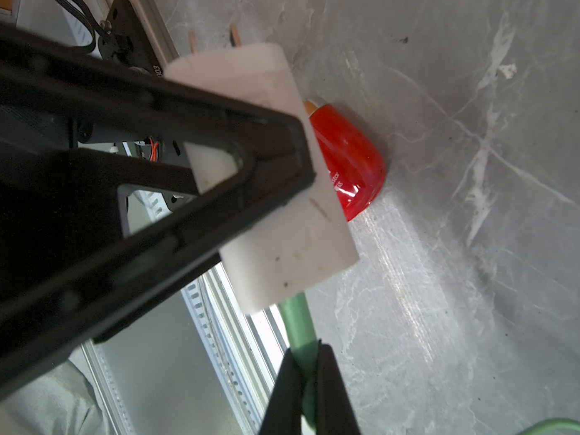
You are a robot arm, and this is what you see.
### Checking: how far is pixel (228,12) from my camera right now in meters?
0.212 m

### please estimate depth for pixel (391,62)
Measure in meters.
0.153 m

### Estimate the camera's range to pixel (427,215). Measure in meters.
0.162 m

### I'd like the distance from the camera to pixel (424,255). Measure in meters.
0.169 m

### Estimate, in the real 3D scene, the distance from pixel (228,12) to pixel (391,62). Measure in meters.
0.137 m

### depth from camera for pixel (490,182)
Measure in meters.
0.139 m

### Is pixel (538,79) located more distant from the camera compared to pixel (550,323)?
Nope

